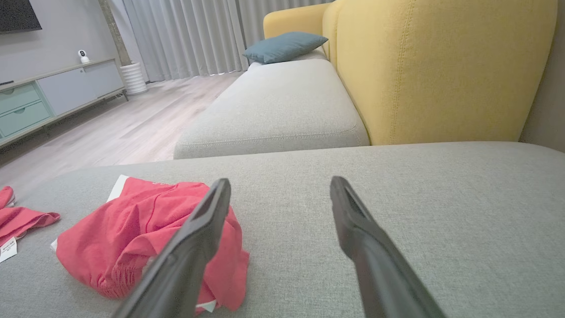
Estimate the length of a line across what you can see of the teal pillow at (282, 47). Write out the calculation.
Physical span: about 52.7 cm
Edge pixels: (248, 58), (321, 36)
Span in pixels = sqrt((321 - 248)^2 + (58 - 36)^2) = 76 px
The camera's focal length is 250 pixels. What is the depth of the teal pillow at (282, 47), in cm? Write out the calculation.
Depth = focal length * physical span / span in pixels = 250 * 52.7 / 76 = 173.4 cm
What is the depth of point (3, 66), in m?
1.962
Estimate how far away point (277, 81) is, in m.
1.061
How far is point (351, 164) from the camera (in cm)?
40.8
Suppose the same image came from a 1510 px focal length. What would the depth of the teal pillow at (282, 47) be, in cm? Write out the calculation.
Depth = focal length * physical span / span in pixels = 1510 * 52.7 / 76 = 1047.1 cm
